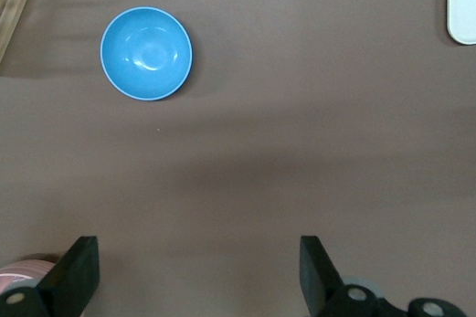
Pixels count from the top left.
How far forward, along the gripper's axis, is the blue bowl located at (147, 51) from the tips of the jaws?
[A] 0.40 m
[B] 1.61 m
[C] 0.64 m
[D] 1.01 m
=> [A]
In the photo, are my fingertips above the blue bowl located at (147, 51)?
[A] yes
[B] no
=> [B]
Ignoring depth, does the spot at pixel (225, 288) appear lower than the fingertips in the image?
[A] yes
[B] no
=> [A]
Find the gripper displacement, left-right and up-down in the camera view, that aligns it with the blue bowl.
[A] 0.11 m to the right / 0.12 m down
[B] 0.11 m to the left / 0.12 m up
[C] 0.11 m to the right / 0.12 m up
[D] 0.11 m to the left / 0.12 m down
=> [B]
